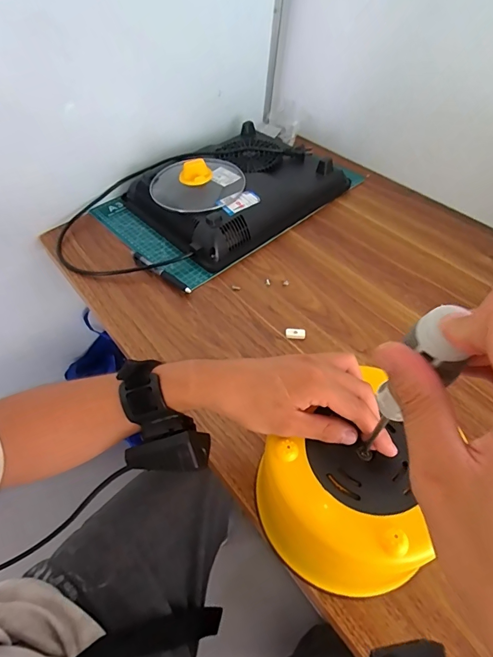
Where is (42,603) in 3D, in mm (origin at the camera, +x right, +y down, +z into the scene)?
(-233, 314, 436)

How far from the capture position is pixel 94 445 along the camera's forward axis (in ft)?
1.085

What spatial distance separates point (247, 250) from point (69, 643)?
550 mm

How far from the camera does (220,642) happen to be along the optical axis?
2.943ft

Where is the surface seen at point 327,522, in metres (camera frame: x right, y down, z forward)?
(0.056, 0.134, 0.268)

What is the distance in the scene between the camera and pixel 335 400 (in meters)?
0.284

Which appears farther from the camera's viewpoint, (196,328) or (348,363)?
(196,328)

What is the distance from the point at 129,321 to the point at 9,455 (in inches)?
10.08

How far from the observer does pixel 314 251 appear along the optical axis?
0.633 meters

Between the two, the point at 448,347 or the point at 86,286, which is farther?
the point at 86,286

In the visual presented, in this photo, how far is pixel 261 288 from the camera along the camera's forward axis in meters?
0.581

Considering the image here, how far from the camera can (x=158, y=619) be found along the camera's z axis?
1.560 ft

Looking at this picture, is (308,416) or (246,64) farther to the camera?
(246,64)

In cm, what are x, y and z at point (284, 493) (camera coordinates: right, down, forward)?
(2.8, 12.3, 28.8)

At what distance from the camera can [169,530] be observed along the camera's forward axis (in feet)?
1.780

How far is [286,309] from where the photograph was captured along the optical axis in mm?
552

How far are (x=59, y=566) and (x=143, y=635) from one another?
0.138m

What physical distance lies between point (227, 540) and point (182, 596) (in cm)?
53.5

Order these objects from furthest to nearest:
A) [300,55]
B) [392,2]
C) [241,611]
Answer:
[241,611], [300,55], [392,2]

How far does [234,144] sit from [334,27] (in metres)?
0.331

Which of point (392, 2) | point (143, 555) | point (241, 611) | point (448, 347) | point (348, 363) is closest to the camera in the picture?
point (448, 347)

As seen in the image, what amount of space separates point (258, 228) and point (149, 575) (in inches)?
20.75

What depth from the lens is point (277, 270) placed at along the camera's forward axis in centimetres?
60.3
